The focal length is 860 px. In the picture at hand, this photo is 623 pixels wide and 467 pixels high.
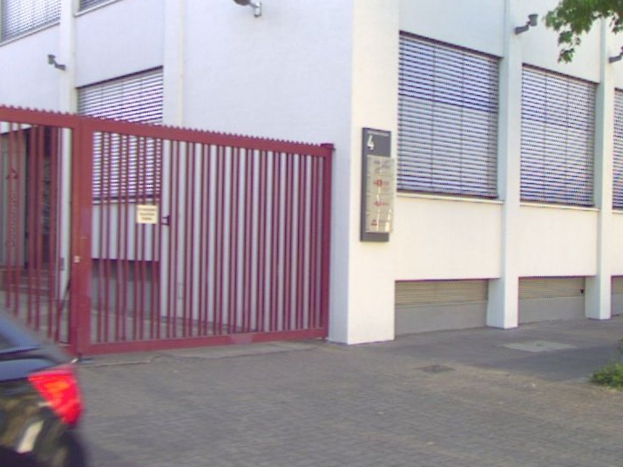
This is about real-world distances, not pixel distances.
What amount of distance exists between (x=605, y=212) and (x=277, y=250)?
7.11m

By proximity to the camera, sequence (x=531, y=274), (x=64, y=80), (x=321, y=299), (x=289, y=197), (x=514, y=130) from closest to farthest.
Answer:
(x=289, y=197), (x=321, y=299), (x=514, y=130), (x=531, y=274), (x=64, y=80)

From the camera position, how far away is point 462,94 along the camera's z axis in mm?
13802

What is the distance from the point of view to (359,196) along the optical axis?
1190cm

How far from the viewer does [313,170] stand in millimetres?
12072

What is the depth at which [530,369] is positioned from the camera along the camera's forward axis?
394 inches

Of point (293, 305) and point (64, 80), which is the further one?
point (64, 80)

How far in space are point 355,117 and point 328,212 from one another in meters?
1.30

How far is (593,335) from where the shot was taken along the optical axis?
13.5 m

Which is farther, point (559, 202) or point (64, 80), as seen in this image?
point (64, 80)

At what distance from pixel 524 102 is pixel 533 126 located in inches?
27.7

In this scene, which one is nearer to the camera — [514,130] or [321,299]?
[321,299]

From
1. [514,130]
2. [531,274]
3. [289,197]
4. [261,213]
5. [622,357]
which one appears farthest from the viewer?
[531,274]

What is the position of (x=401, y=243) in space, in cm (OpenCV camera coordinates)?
(129, 15, 1269)

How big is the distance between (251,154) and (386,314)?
10.4 feet

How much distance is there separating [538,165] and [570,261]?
72.3 inches

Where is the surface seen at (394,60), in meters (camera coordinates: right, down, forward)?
(1.16, -2.35, 12.40)

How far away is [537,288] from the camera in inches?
617

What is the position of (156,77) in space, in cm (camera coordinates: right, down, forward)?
(-278, -269, 1538)

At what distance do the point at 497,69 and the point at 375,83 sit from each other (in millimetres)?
3265

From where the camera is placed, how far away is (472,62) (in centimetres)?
1399

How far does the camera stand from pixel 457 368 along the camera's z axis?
9882 mm

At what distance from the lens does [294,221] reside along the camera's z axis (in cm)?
1156
